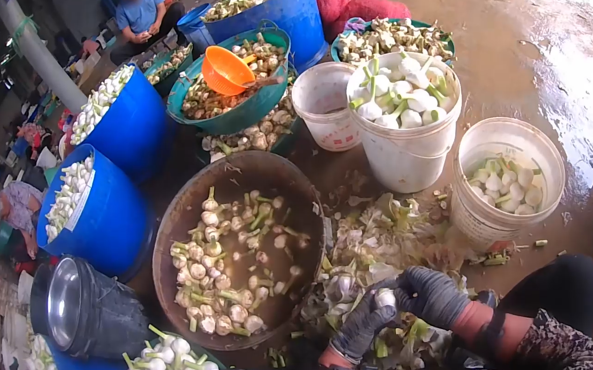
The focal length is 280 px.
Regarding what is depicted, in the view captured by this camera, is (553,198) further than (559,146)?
No

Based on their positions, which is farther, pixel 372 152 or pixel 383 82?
pixel 372 152

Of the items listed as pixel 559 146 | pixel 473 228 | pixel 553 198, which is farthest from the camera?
pixel 559 146

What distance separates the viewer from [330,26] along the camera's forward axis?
4.397ft

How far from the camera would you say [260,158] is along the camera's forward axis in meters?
0.978

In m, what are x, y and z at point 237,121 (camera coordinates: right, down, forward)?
(-0.202, -0.208, 0.916)

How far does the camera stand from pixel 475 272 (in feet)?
2.237

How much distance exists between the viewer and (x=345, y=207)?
3.099ft

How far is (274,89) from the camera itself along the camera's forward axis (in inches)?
35.25

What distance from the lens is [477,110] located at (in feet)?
3.064

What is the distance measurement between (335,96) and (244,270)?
2.420 ft

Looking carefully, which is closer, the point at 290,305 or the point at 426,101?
the point at 426,101

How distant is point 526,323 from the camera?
0.266 metres

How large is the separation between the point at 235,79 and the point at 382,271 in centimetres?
77.2

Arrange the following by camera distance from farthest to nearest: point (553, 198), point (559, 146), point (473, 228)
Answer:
point (559, 146)
point (473, 228)
point (553, 198)

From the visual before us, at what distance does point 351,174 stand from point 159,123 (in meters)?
0.966

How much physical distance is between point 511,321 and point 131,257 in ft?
4.704

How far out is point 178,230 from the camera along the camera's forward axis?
100.5cm

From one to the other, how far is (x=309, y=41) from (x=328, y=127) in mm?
625

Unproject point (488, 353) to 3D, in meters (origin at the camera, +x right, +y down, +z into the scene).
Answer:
(0.261, 0.252, 0.283)

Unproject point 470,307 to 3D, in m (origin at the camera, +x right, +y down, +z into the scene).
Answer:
(0.249, 0.188, 0.333)

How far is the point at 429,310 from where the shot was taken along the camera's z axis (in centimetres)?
35.7

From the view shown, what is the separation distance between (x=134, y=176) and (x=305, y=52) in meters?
1.022
